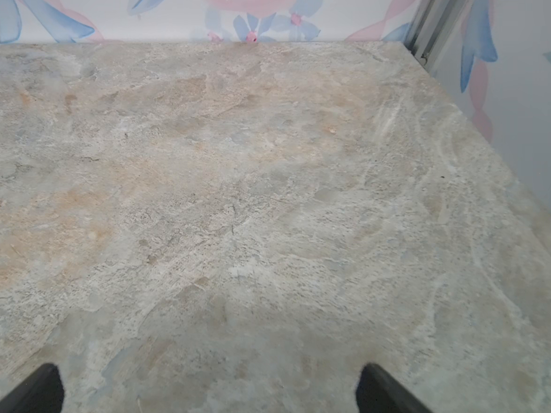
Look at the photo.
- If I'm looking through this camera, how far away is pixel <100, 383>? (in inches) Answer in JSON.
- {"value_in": 5.7}
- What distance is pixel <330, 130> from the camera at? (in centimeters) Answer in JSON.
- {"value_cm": 30.1}
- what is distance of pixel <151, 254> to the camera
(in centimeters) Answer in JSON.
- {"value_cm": 19.2}
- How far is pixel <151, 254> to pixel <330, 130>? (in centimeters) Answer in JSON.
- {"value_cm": 19.1}
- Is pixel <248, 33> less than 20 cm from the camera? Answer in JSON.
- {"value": false}
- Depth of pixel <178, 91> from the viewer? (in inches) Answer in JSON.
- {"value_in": 12.0}
